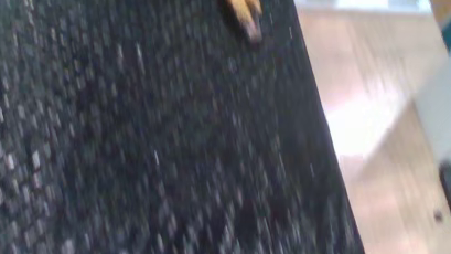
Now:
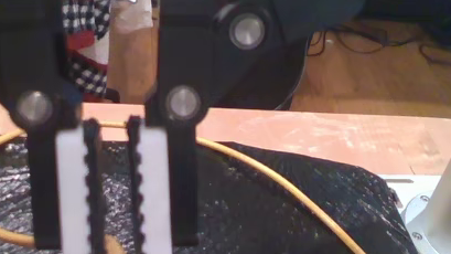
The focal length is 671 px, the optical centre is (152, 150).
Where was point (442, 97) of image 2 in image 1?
out of view
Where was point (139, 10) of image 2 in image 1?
out of view
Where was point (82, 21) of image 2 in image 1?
out of view
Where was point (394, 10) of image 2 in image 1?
out of view
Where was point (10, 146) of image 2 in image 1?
out of view
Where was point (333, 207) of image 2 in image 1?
out of view
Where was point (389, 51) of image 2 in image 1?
out of view
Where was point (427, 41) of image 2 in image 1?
out of view
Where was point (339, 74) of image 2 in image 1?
out of view
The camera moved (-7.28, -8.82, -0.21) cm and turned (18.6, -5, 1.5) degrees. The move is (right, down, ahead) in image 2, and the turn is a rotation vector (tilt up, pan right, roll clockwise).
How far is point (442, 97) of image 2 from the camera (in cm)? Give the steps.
In image 1: out of view, so can't triangulate
Depth by eye ≈ 223.9 cm
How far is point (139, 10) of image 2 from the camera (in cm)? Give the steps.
In image 1: out of view, so can't triangulate
Depth by eye ≈ 142.9 cm
